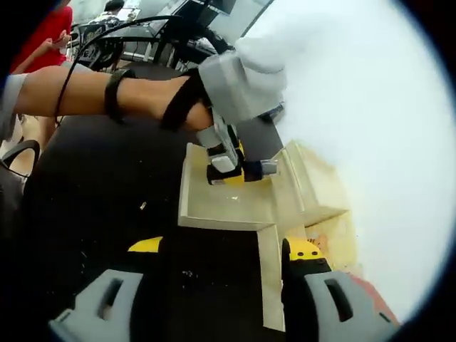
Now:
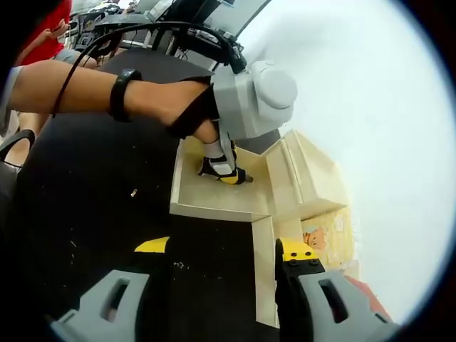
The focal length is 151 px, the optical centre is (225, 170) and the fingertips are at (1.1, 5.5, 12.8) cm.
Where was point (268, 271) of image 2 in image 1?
[274, 278]
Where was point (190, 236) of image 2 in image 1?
[198, 246]
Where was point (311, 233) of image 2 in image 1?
[315, 239]
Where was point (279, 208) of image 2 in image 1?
[283, 216]
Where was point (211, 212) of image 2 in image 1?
[218, 223]
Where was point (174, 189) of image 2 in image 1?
[181, 201]
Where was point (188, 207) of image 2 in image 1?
[195, 219]
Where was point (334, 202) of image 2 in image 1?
[336, 208]
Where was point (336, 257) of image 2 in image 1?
[340, 262]
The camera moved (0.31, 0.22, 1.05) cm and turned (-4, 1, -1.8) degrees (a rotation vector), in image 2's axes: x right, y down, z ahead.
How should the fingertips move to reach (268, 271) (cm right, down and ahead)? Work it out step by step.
Match in image 1: (274, 278)
Lens distortion: too large to triangulate
Depth ≈ 20.5 cm
Right of the camera ≈ 7.1 cm
Down from the camera ≈ 17.0 cm
From the fingertips = (right, down, depth) - fingertips = (7.1, 17.0, 20.5) - (1.1, 5.5, 12.8) = (6.0, 11.5, 7.7) cm
Between the fingers? no
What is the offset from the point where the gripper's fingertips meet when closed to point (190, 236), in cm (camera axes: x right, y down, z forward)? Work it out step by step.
Match in image 1: (198, 246)
Lens distortion: small
Without the rotation = (198, 246) rotated by (4, -1, 1.8) degrees = (194, 233)
Parallax in x = 194 - 190 = 4 px, too small to triangulate
Depth ≈ 20.9 cm
Right of the camera ≈ -5.3 cm
Down from the camera ≈ 9.9 cm
From the fingertips = (right, down, depth) - fingertips = (-5.3, 9.9, 20.9) - (1.1, 5.5, 12.8) = (-6.4, 4.4, 8.1) cm
Between the fingers? no
